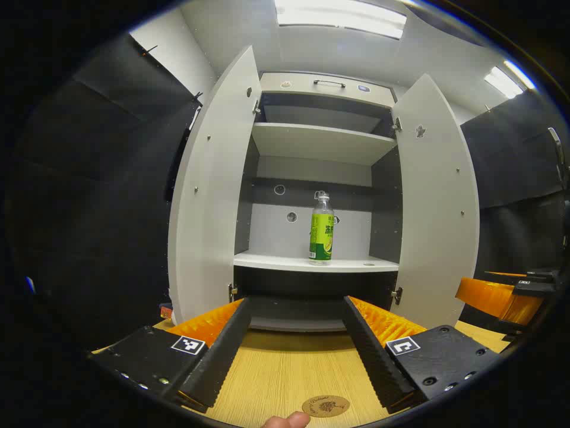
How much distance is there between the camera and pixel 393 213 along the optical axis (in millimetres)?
518

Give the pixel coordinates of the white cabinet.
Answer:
[316, 262]

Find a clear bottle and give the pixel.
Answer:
(320,229)

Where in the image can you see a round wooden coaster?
[325, 406]

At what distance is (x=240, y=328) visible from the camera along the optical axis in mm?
117

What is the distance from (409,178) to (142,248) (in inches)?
42.88

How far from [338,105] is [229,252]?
2.023ft

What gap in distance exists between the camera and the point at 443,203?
286 mm

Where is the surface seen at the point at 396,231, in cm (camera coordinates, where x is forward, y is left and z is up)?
(48.7, -32.8, -5.8)

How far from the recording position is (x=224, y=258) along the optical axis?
0.370 meters

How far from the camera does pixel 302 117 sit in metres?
0.646

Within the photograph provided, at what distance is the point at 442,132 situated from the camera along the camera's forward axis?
26.3cm

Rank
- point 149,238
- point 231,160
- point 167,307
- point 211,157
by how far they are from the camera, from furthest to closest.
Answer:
point 149,238 > point 167,307 > point 231,160 > point 211,157

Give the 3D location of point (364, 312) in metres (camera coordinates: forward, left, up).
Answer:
(0.110, -0.055, -0.080)

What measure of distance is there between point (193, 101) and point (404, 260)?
143.1 centimetres

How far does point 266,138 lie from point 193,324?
2.013 feet

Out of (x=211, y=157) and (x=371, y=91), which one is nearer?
(x=211, y=157)

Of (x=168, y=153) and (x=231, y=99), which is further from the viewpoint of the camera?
(x=168, y=153)

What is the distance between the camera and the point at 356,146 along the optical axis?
568 millimetres

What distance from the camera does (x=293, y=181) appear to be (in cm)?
71.4
